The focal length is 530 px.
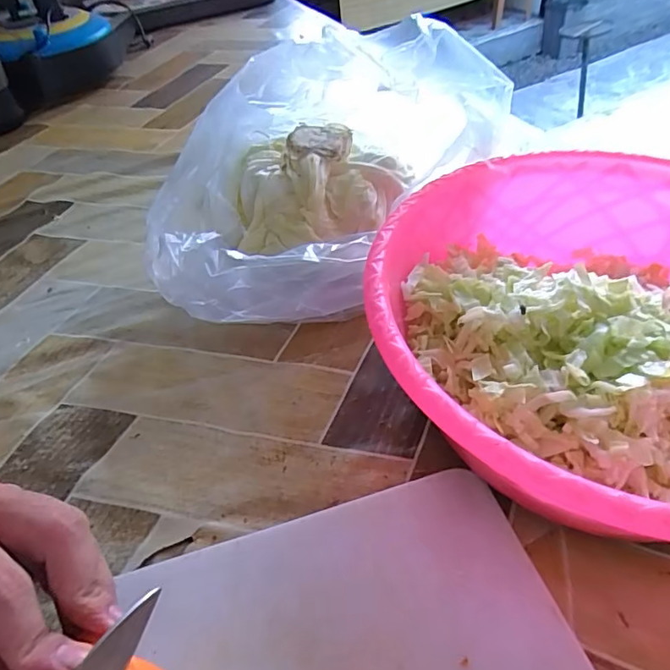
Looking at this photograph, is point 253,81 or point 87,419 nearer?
point 87,419

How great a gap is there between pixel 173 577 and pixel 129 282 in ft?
0.753

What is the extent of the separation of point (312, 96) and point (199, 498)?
11.72 inches

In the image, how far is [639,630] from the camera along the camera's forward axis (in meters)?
0.231

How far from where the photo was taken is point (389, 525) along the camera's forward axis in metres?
0.258

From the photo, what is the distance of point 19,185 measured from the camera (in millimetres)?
518

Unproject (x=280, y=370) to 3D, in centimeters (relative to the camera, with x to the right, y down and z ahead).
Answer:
(-3.5, 2.3, 33.6)

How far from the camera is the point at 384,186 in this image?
370mm

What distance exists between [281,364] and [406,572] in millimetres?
146

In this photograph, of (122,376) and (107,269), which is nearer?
(122,376)

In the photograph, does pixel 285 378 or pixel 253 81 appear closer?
pixel 285 378

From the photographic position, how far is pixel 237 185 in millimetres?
405

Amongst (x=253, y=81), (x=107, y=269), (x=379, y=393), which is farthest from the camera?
(x=107, y=269)

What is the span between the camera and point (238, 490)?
28.1cm

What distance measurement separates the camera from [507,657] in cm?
22.0

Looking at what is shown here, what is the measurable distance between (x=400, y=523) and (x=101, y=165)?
1.533 feet

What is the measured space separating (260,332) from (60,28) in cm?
54.5

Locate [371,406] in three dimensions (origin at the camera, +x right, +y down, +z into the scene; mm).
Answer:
(22, 42, 315)

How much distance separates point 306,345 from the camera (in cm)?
35.0

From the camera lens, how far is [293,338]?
355mm

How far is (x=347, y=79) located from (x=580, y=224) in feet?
0.633

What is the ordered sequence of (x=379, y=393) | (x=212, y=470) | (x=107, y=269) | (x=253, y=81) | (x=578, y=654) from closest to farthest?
(x=578, y=654) < (x=212, y=470) < (x=379, y=393) < (x=253, y=81) < (x=107, y=269)

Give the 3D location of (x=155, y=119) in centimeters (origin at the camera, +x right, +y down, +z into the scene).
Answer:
(-21.2, -25.4, 60.6)
